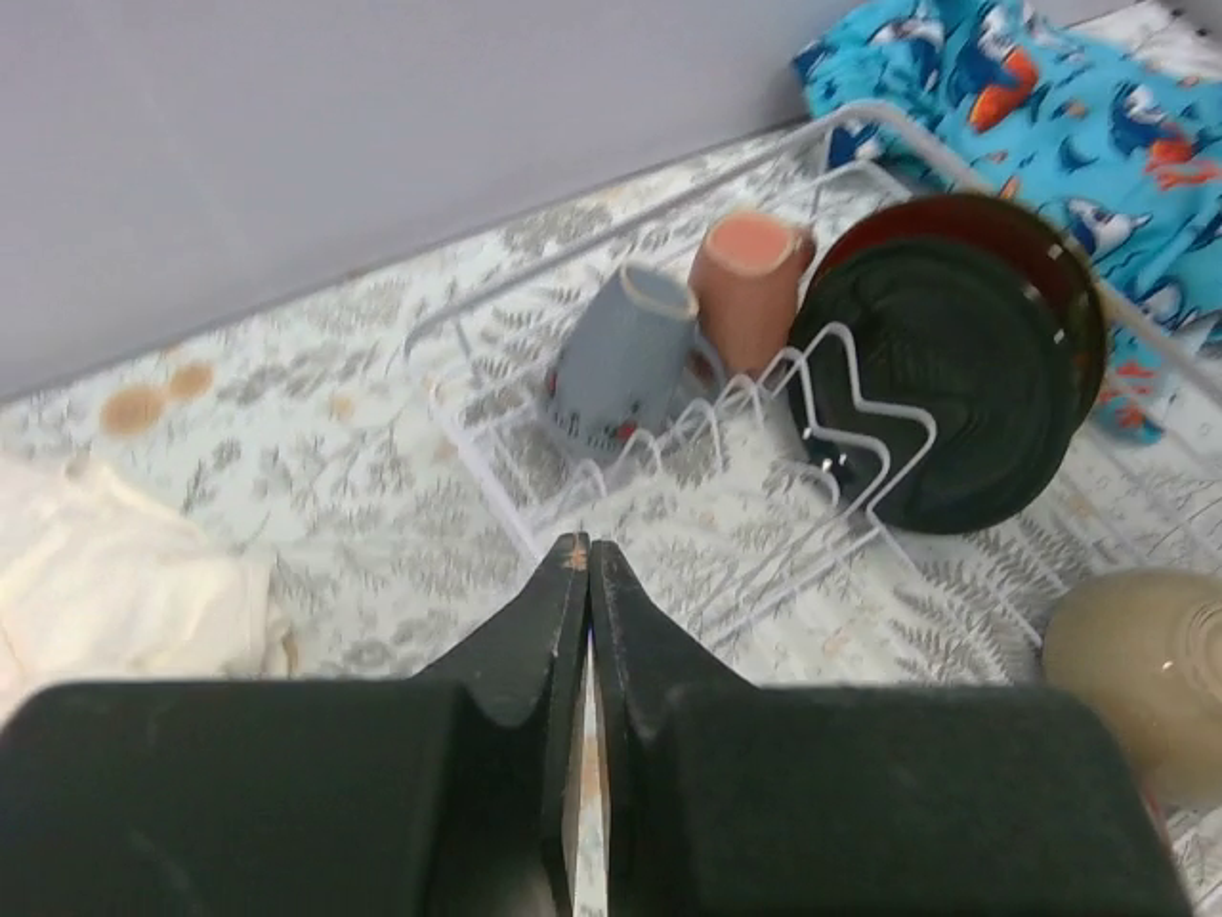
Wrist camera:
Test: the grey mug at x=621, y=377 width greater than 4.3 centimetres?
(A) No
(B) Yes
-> B
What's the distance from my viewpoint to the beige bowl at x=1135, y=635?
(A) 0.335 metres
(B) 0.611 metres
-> A
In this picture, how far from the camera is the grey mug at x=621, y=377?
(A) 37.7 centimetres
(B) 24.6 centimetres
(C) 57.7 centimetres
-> A
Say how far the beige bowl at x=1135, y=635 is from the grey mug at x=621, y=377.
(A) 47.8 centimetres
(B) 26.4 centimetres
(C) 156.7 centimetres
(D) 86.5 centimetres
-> B
